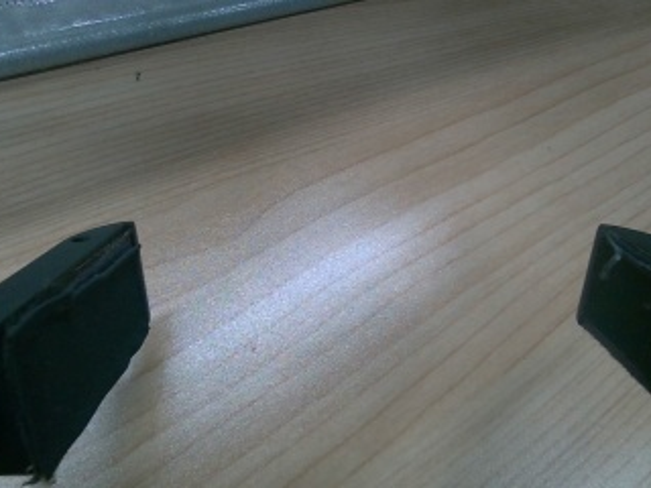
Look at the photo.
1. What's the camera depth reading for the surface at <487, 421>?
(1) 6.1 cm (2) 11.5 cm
(2) 11.5 cm
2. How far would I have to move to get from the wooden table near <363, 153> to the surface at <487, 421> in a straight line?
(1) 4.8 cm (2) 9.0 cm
(2) 9.0 cm
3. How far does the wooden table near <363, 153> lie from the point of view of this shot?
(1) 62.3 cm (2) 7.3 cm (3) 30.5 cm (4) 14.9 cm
(4) 14.9 cm
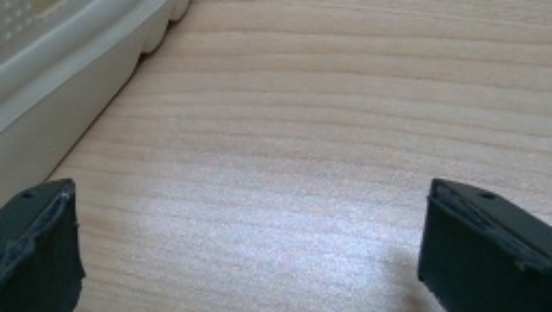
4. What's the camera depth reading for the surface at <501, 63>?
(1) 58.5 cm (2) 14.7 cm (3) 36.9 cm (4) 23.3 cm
(2) 14.7 cm
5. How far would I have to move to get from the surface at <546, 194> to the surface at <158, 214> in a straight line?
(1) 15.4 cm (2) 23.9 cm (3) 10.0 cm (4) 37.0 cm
(3) 10.0 cm
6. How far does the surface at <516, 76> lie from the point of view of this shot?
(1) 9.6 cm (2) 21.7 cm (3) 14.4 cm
(3) 14.4 cm
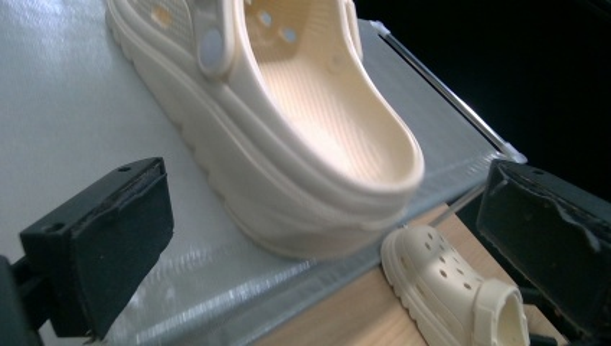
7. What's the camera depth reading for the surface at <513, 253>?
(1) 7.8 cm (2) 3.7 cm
(1) 7.8 cm
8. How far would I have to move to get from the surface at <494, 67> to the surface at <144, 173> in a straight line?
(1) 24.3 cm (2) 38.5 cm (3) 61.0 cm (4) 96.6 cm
(3) 61.0 cm
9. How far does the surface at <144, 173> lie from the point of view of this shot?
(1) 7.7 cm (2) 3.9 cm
(1) 7.7 cm
